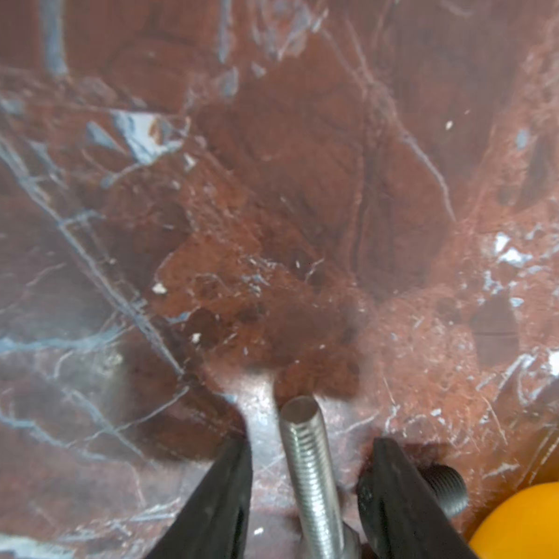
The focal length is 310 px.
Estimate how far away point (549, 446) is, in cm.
15.4
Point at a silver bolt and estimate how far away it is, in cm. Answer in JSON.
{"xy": [302, 427], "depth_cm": 8.9}
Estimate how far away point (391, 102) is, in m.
0.081
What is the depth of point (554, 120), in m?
0.098
